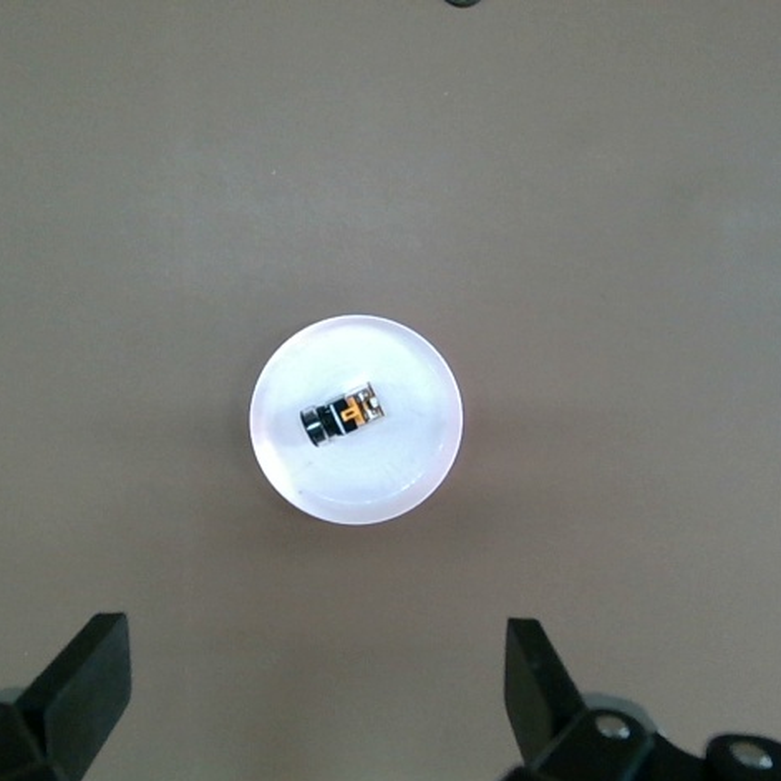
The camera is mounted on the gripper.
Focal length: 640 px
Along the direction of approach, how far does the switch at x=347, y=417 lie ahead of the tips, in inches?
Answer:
14.9 in.
